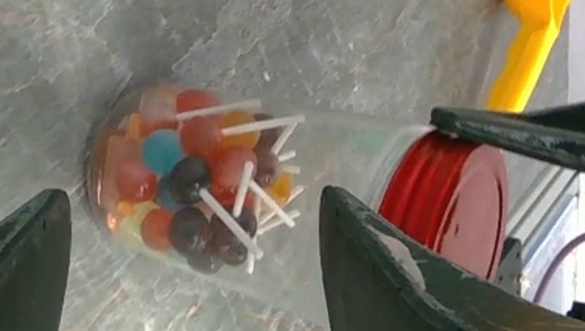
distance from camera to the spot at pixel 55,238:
0.13 meters
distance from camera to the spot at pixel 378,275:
0.10 meters
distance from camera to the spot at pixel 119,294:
0.25 meters
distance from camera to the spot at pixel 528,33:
0.50 meters
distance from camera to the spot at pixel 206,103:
0.22 meters
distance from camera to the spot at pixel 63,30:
0.21 meters
